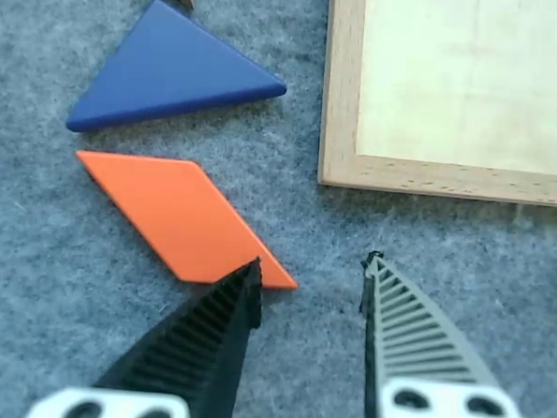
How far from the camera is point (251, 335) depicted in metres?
0.130

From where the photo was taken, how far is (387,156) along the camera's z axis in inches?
5.28

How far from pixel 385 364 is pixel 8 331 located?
110 mm

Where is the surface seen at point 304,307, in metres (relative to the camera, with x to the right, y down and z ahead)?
(0.008, 0.031, 0.131)

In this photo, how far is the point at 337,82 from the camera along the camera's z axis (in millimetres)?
128

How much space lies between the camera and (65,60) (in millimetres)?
131

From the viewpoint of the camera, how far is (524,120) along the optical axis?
0.138m

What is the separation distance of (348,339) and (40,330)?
0.303 ft

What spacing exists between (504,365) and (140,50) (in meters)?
0.148

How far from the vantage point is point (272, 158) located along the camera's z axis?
13.4 centimetres

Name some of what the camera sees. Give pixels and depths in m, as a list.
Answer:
- wooden tray (342,95): 0.128 m
- blue triangle (173,71): 0.124 m

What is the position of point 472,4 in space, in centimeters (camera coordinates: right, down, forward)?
(6.4, -6.8, 14.0)

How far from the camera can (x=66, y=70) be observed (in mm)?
131

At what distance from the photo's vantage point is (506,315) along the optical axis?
0.446 ft

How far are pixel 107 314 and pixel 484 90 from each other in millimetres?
138
